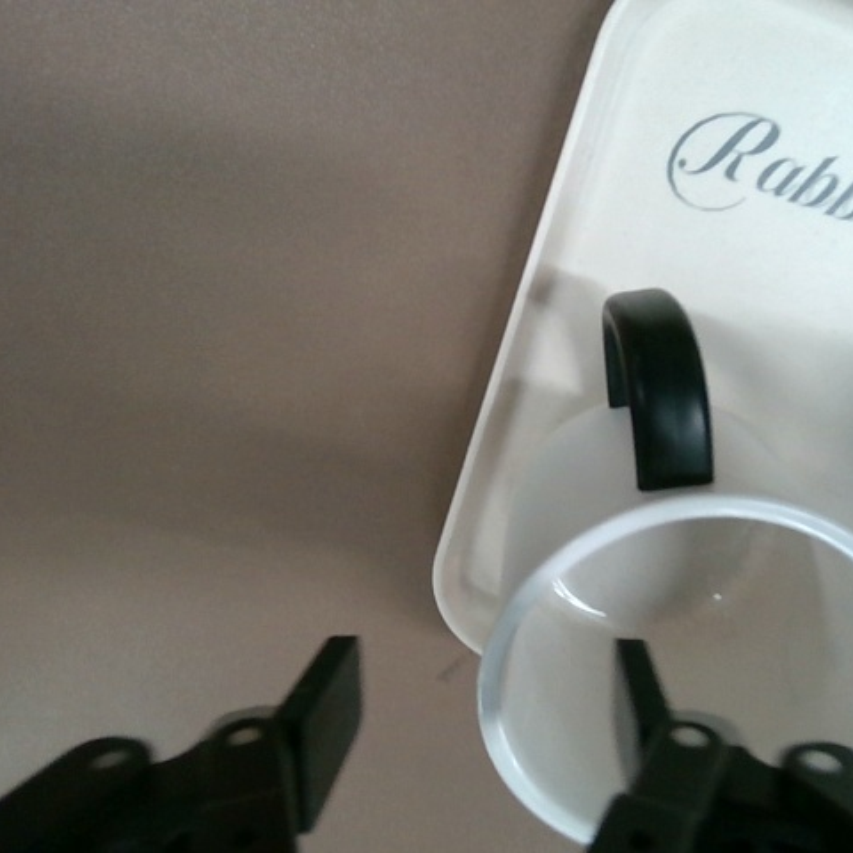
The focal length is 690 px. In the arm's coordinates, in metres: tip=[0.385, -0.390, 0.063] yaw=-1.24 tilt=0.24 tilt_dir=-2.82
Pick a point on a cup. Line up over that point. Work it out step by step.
Cup: at (718, 596)
Where the gripper would land: (484, 694)
Offset right in the picture: about 0.074 m
Offset up in the picture: about -0.015 m, after correcting for the viewing angle (in raw pixels, the point is above the landing spot)
Picture right, in the arm's axes = (cos(yaw), sin(yaw)) = (cos(-1.24), sin(-1.24)) = (0.325, -0.946)
Picture up, in the arm's axes = (-sin(yaw), cos(yaw)) = (0.946, 0.325)
Move = offset right * picture right + offset up * picture up = 0.074 * (0.325, -0.946) + (-0.015) * (0.946, 0.325) = (0.010, -0.075) m
Target = tip + move = (0.385, -0.390) + (0.010, -0.075) = (0.395, -0.465) m
Distance to move = sqrt(0.010^2 + (-0.075)^2) = 0.076 m
Lined up before moving (within 0.02 m)? 0.076 >= 0.02, so no
